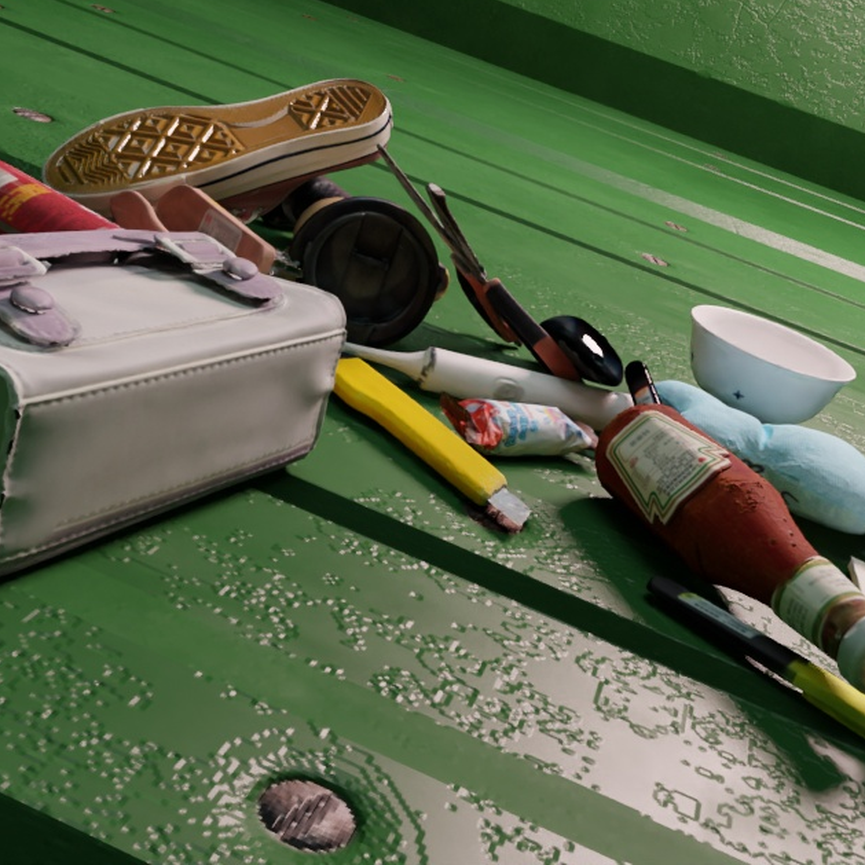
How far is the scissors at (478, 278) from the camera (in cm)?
77.6
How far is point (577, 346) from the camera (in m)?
0.79
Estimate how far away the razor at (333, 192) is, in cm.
93.0
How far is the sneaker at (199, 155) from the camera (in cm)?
86.4
